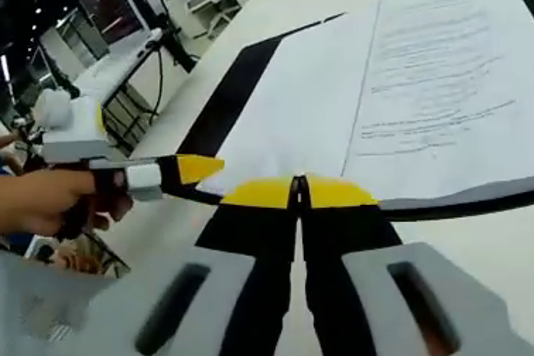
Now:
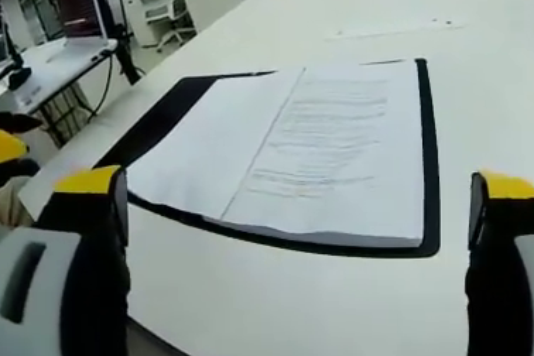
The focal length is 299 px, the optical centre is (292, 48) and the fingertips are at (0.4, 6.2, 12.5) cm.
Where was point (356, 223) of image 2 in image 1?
[511, 165]
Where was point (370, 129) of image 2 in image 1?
[482, 46]
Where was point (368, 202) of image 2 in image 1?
[516, 134]
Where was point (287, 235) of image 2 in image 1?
[427, 202]
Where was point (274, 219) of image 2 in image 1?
[406, 185]
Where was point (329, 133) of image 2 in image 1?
[436, 62]
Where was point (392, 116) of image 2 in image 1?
[499, 27]
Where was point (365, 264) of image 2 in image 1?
[531, 214]
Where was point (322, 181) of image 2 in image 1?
[451, 121]
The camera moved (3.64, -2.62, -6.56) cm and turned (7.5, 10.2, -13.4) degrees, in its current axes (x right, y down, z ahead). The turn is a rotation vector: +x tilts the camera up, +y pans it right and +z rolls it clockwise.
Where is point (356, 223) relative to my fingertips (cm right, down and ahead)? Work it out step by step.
Same point in image 1: (511, 165)
Lens distortion: too large to triangulate
Estimated depth ~ 21.5 cm
Right of the camera ~ 5.3 cm
Down from the camera ~ 14.6 cm
From the fingertips = (right, down, depth) - fingertips = (5.3, 14.6, 21.5) - (0.4, 6.2, 12.5) = (4.9, 8.4, 9.0) cm
Between the fingers? no
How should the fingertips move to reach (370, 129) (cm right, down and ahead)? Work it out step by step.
Same point in image 1: (482, 46)
Lens distortion: too large to triangulate
Estimated depth ~ 32.2 cm
Right of the camera ~ 8.8 cm
Down from the camera ~ 9.1 cm
From the fingertips = (right, down, depth) - fingertips = (8.8, 9.1, 32.2) - (0.4, 6.2, 12.5) = (8.4, 2.9, 19.7) cm
Between the fingers? no
